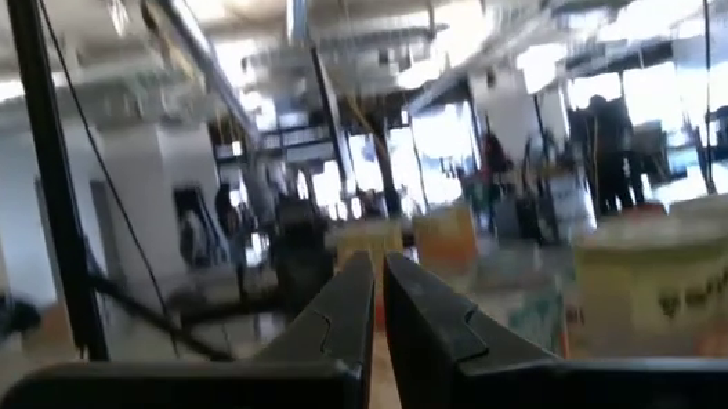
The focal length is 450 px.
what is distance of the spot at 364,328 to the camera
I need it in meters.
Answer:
0.068 m.
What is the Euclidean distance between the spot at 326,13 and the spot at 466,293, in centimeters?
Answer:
470.0 cm.
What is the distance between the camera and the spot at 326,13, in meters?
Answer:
4.539 m.
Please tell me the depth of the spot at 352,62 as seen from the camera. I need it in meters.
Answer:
4.947 m.
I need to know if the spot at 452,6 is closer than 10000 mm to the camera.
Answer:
Yes.
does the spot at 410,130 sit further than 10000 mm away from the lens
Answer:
No.
